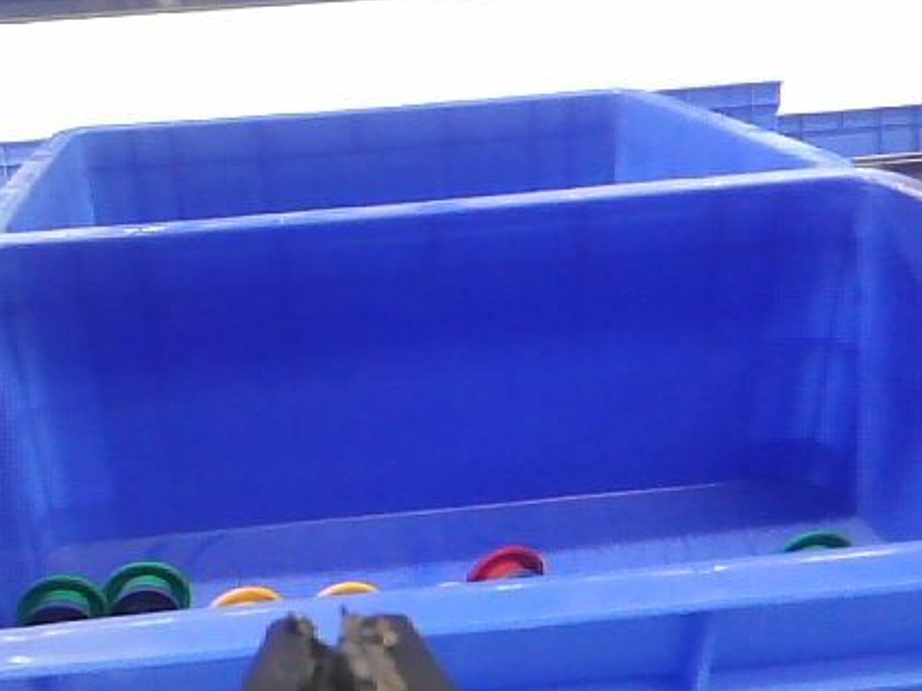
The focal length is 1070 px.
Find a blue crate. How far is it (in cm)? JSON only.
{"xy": [197, 168], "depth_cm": 79.1}
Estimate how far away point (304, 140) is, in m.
0.790
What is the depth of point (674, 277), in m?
0.511
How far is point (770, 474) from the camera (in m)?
0.560
